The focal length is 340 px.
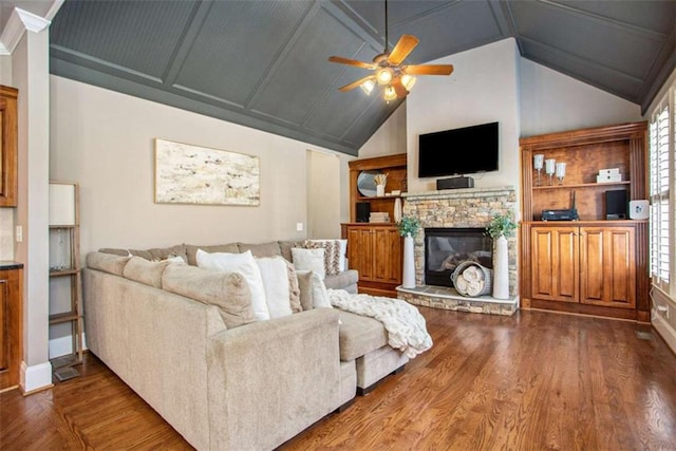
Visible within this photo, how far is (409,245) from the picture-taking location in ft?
17.4

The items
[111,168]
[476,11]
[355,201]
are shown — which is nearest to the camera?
[111,168]

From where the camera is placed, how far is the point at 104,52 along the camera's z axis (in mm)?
3336

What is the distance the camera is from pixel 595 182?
15.2 feet

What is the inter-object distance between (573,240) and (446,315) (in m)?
1.86

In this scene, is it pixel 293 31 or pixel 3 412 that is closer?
pixel 3 412

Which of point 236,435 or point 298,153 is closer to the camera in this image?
point 236,435

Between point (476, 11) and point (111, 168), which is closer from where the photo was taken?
point (111, 168)

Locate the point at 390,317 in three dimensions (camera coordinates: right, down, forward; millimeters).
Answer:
(393, 691, 2578)

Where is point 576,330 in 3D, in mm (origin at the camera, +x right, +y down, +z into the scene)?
(2632, 1156, 3787)

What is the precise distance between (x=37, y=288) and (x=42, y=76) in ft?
5.20

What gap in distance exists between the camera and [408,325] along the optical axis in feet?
8.68

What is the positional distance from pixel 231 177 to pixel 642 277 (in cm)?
518

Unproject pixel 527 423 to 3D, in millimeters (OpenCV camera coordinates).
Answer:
(1136, 1183, 2053)

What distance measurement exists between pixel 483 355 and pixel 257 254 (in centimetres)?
288

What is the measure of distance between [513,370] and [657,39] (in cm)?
320

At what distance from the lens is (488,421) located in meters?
2.07

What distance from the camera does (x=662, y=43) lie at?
306 cm

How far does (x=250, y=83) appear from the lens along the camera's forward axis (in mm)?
4480

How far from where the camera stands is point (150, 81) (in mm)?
3775

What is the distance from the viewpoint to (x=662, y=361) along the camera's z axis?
2.90 m

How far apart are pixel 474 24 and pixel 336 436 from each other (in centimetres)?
497

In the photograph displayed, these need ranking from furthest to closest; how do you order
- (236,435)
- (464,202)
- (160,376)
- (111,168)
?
1. (464,202)
2. (111,168)
3. (160,376)
4. (236,435)
